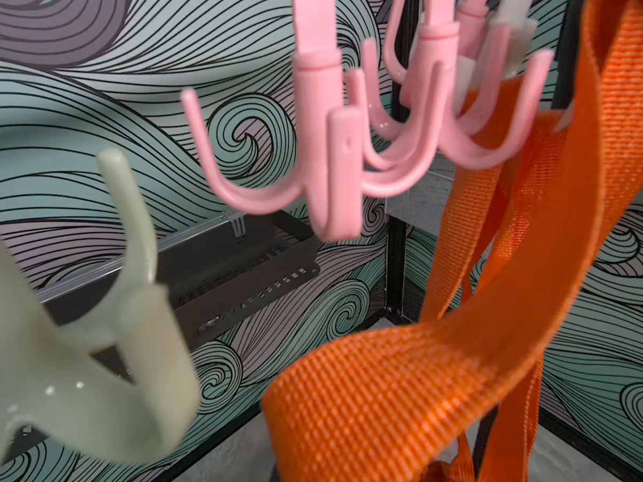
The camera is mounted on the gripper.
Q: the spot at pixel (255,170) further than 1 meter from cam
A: No
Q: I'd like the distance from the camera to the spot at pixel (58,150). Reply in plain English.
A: In camera coordinates, the spot at pixel (58,150) has a depth of 39.0 centimeters.
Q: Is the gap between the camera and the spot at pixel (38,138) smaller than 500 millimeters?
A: Yes
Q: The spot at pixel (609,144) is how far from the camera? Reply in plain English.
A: From the lens, the spot at pixel (609,144) is about 11.0 centimeters away.
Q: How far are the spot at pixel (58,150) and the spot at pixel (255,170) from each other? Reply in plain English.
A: The estimated distance from the spot at pixel (255,170) to the spot at pixel (58,150) is 25.8 centimeters.
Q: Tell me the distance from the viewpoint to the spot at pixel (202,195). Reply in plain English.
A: From the viewpoint of this photo, the spot at pixel (202,195) is 52.1 centimeters away.
